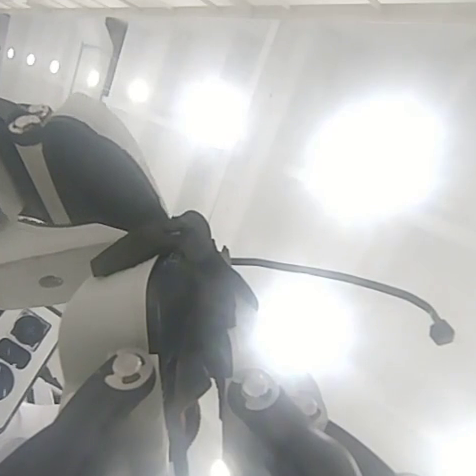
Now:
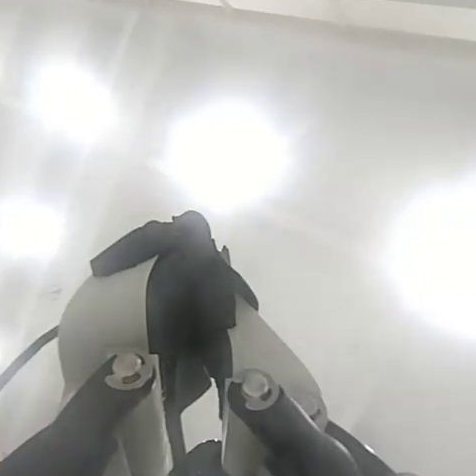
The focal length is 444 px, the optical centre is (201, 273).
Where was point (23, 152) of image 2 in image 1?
[169, 166]
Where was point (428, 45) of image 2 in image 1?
out of view
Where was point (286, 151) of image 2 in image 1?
[440, 151]
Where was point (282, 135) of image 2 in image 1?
[436, 134]
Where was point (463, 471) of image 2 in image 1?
out of view
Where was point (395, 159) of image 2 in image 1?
out of view
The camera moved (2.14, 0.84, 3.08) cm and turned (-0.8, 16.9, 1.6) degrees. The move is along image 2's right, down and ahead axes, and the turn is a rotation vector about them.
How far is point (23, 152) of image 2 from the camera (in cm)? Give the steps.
Match in image 1: (169, 166)
Lens distortion: small
With the camera's turn undone = (169, 166) rotated by (0.8, -16.9, -1.6) degrees = (27, 155)
Disparity in x = 27 - 23 = 4 px, too small to triangulate
Estimated depth ≈ 506.4 cm
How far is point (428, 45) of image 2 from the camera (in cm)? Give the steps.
Match in image 1: out of view, so can't triangulate
Estimated depth ≈ 350.9 cm
